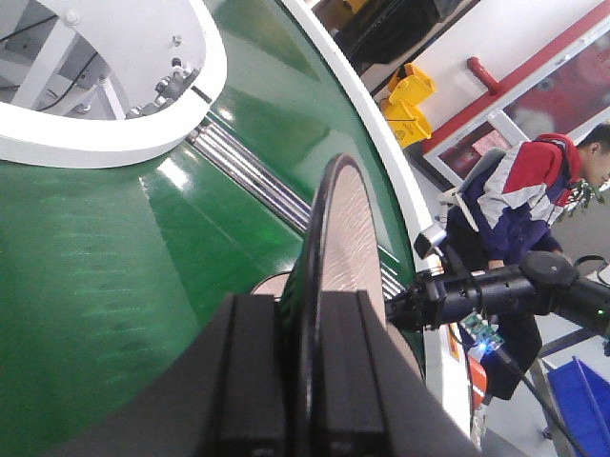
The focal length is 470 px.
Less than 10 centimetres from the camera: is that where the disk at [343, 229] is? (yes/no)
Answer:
No.
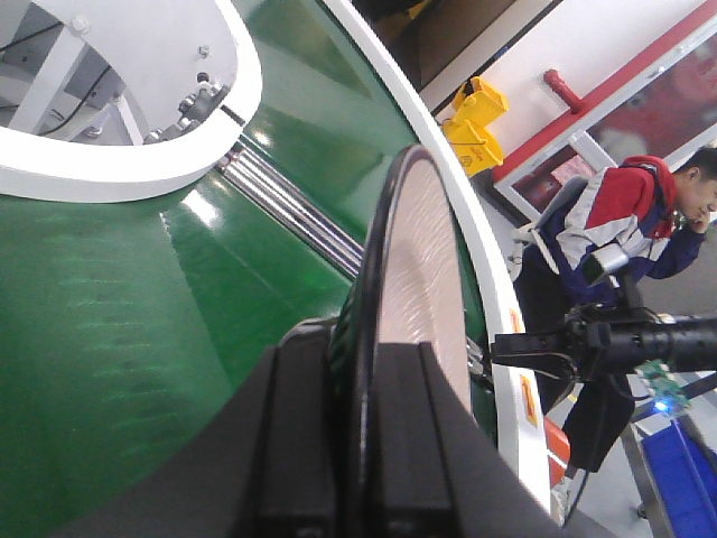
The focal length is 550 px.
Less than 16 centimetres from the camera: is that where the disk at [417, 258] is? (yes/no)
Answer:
No.
